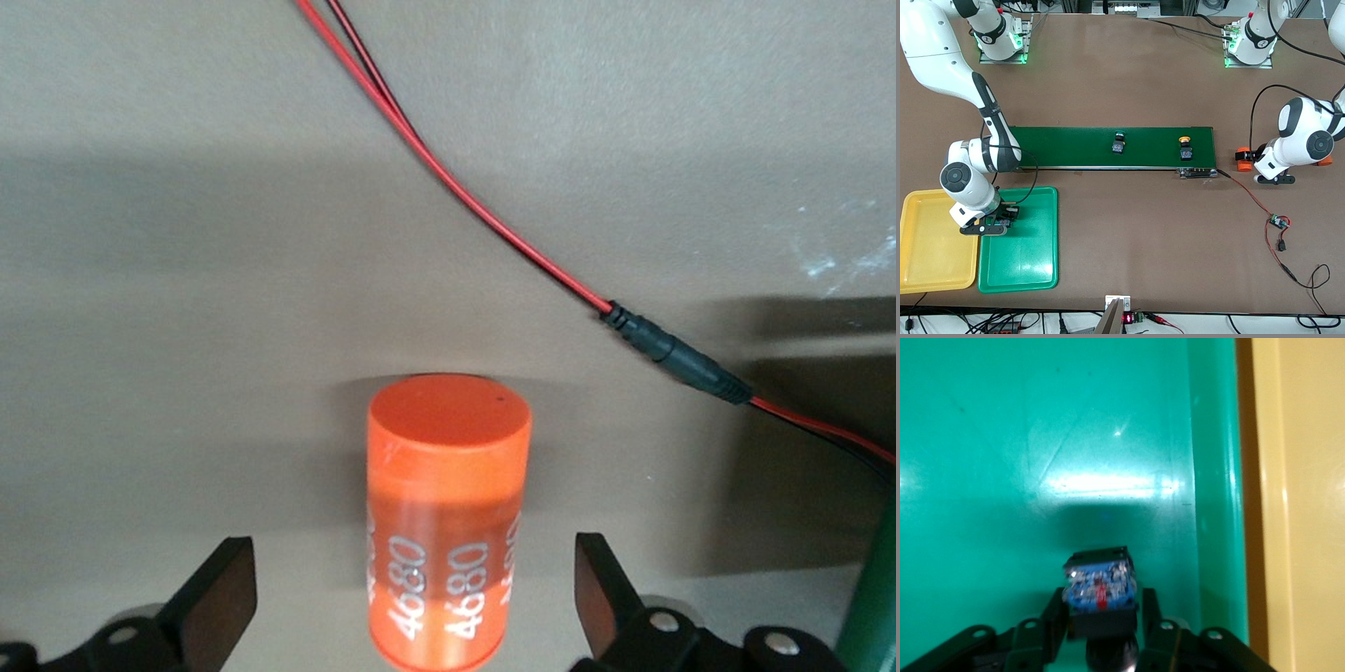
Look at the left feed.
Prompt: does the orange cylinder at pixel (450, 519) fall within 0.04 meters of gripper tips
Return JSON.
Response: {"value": true}

